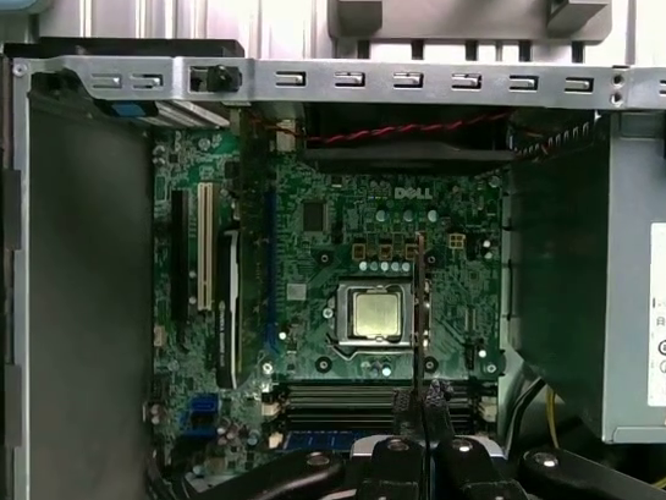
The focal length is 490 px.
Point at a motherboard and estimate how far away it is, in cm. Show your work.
Pixel: (286, 303)
Edges: (155, 302), (498, 308)
Apparent size = √((498 - 155)² + (308 - 302)²) = 343 px
True size ≈ 24.2 cm
Distance from the camera = focal length · true size / apparent size = 490 · 24.2 / 343 = 34.6 cm
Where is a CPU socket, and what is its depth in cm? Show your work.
Pixel: (373, 316)
Edges: (373, 347), (375, 279)
Apparent size = √((375 - 373)² + (347 - 279)²) = 68 px
True size ≈ 4.8 cm
Distance from the camera = focal length · true size / apparent size = 490 · 4.8 / 68 = 34.6 cm
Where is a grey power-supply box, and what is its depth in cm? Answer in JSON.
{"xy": [648, 309], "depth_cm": 20.2}
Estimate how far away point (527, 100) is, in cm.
18.5
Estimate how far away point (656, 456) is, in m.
0.33
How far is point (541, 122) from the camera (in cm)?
25.6
